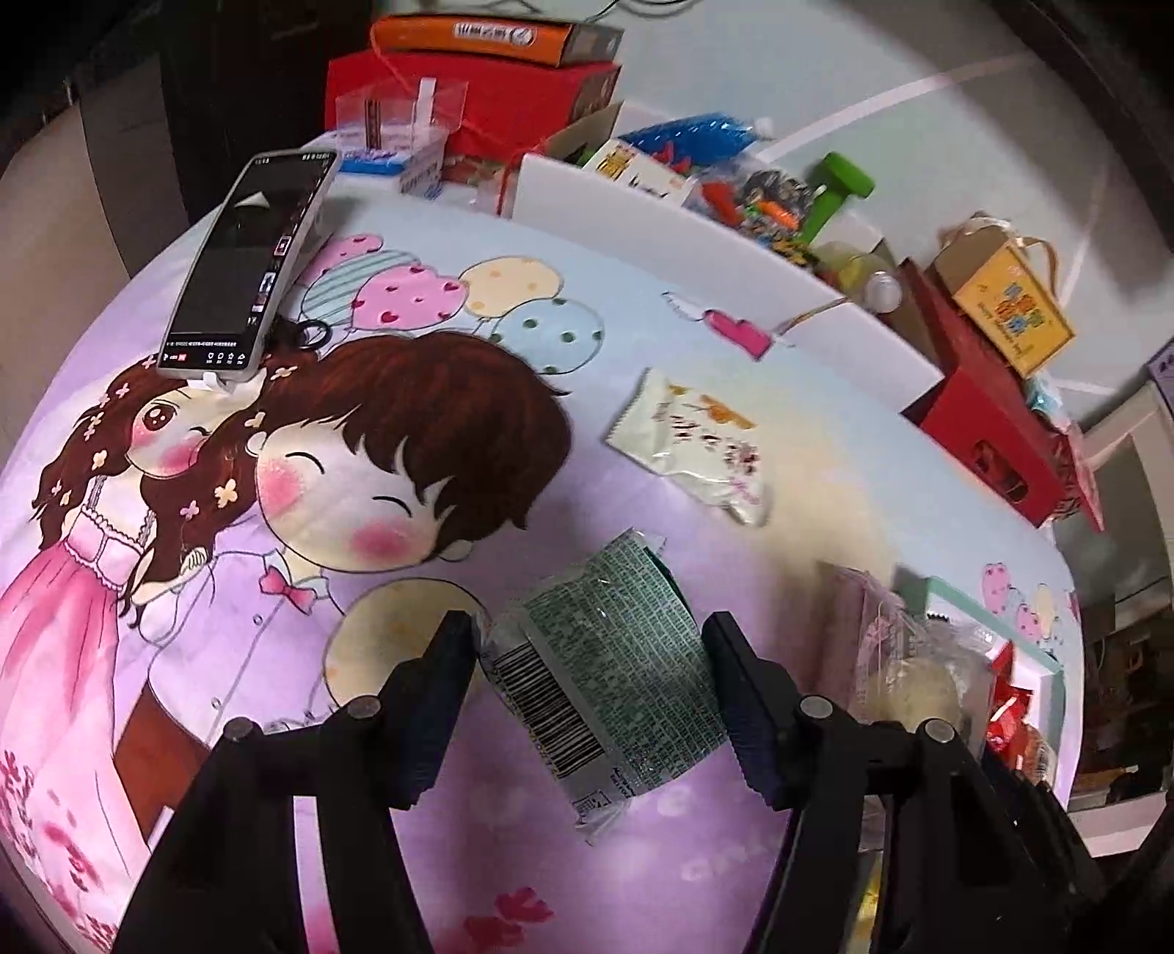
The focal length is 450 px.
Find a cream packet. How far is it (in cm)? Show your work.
Location: (694, 448)
Edges: (628, 402), (765, 484)
Span in pixels = sqrt((765 - 628)^2 + (484 - 402)^2) = 160 px
True span ≈ 8.2 cm
Depth = focal length * true span / span in pixels = 450 * 8.2 / 160 = 23.1 cm
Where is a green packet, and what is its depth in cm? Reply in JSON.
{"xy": [610, 676], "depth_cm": 10.2}
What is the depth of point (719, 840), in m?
0.155
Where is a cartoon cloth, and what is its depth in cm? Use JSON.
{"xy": [221, 624], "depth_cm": 13.8}
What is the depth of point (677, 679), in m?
0.103
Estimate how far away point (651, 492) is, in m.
0.216
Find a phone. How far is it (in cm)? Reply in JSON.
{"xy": [246, 257], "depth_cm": 17.5}
